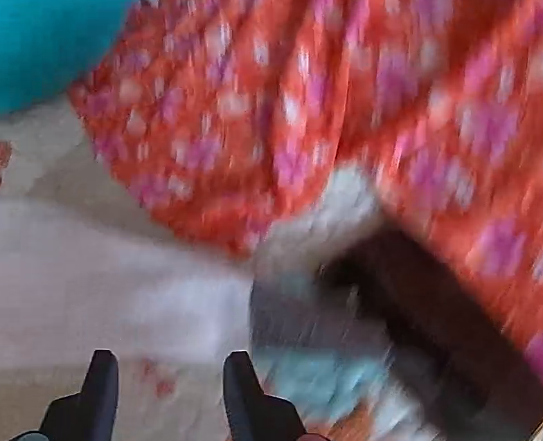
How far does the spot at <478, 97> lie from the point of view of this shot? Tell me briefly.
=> Roughly 0.268 metres.
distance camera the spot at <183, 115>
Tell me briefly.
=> 0.327 metres from the camera.
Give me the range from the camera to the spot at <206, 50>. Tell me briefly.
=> The camera is 0.341 metres from the spot at <206, 50>.
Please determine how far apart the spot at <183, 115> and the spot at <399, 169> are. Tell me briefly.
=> Close to 0.170 metres.
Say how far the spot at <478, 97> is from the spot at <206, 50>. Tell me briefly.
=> Roughly 0.221 metres.
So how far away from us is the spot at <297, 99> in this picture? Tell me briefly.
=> The depth is 0.302 metres.
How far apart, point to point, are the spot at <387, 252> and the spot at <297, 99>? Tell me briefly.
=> It comes to 0.124 metres.
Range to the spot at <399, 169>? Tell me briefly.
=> Estimated at 0.297 metres.
